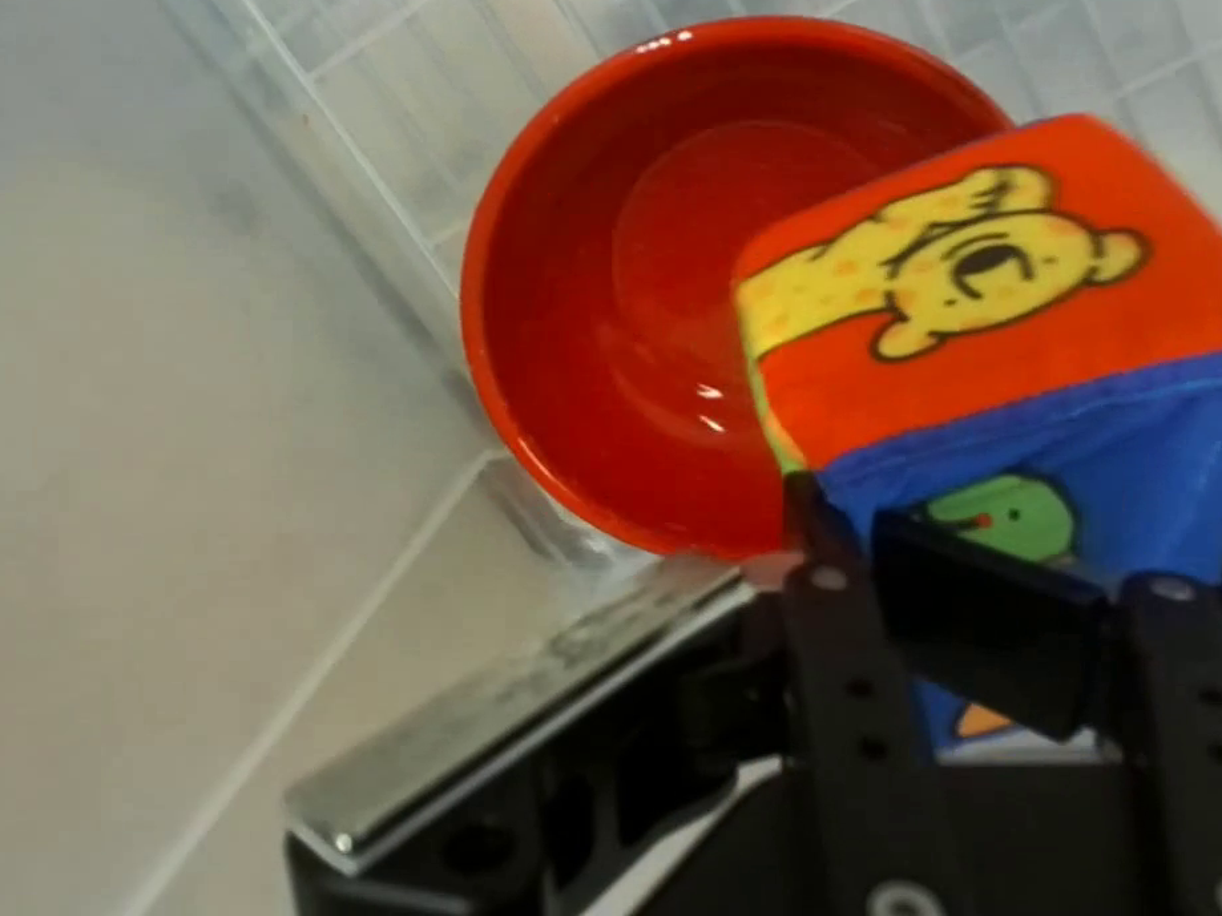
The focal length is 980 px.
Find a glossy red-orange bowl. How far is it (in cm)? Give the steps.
Location: (749, 113)
Edge pixels: (559, 500), (823, 20)
Apparent size = √((823 − 559)² + (500 − 20)²) = 548 px
True size ≈ 15.0 cm
Depth = focal length × true size ÷ apparent size = 980 × 15.0 ÷ 548 = 26.8 cm
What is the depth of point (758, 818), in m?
0.087
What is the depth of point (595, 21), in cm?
27.5
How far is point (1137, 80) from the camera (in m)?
0.266
